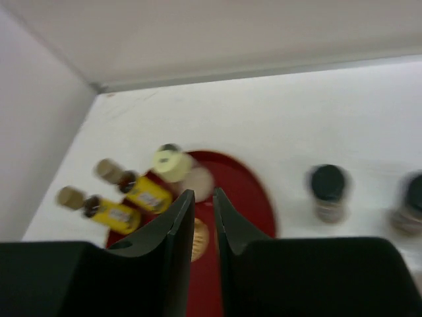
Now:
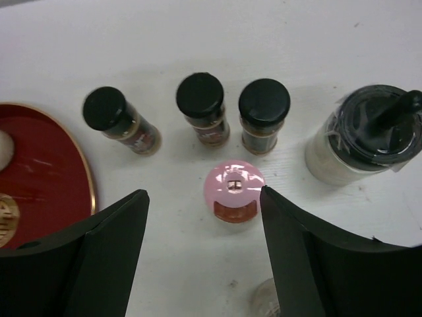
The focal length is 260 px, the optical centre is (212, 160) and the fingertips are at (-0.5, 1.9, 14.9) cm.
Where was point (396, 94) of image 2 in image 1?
out of view
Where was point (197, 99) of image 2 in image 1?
out of view
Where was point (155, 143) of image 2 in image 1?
[341, 218]
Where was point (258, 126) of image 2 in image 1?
out of view
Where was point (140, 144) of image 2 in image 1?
[333, 215]
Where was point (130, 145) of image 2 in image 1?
[325, 213]
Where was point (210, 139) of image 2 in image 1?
[413, 230]
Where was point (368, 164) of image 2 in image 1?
out of view
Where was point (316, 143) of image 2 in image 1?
out of view
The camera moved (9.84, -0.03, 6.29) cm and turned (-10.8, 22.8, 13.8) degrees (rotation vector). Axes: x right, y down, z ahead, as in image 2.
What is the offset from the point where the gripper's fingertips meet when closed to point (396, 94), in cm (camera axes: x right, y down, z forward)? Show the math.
Match in image 1: out of view, so can't triangulate
Estimated depth ~ 18.6 cm
Right of the camera ~ 13.4 cm
Down from the camera ~ -4.8 cm
From the fingertips = (right, down, depth) - fingertips = (13.4, -4.8, 18.6) - (-0.5, 1.9, 14.9) = (13.9, -6.7, 3.7) cm
Between the fingers? no
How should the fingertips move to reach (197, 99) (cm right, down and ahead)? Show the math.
Match in image 1: out of view, so can't triangulate
Estimated depth ~ 21.3 cm
Right of the camera = (x - centre x) * depth / focal length = (197 - 212) * 21.3 / 260 = -1.2 cm
Down from the camera = (y - centre y) * depth / focal length = (99 - 160) * 21.3 / 260 = -5.0 cm
From the fingertips = (right, down, depth) - fingertips = (-1.2, -5.0, 21.3) - (-0.5, 1.9, 14.9) = (-0.7, -6.9, 6.4) cm
Between the fingers? no
